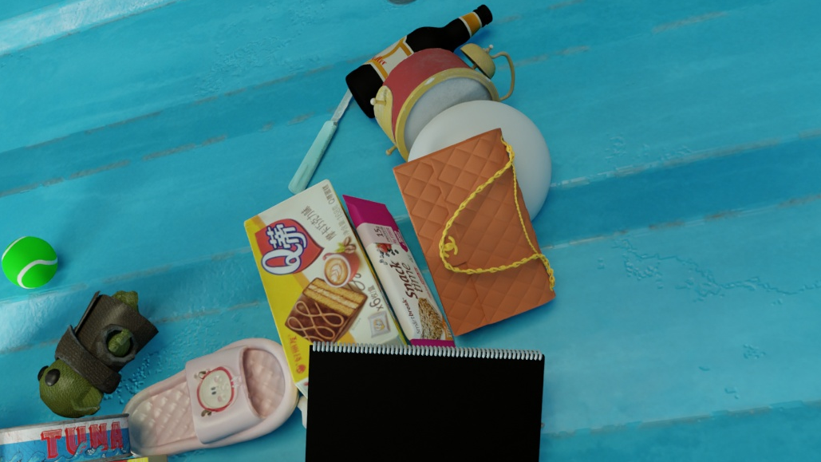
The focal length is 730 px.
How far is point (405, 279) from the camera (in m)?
0.754
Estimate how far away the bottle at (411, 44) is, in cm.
85.8
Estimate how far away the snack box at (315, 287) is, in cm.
75.5
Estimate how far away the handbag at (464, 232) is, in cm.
70.4
